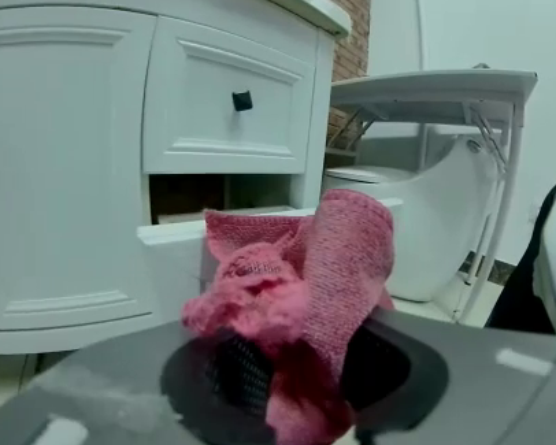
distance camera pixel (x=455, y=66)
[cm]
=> Depth: 67.7 cm.
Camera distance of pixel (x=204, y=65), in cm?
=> Close to 23.7 cm.
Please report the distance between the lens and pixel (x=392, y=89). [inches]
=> 20.8 in, roughly.
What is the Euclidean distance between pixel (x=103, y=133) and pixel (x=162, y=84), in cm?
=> Best guess: 9.8 cm.
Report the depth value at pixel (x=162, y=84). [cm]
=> Roughly 21.7 cm from the viewpoint.
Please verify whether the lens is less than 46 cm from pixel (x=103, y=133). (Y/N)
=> Y
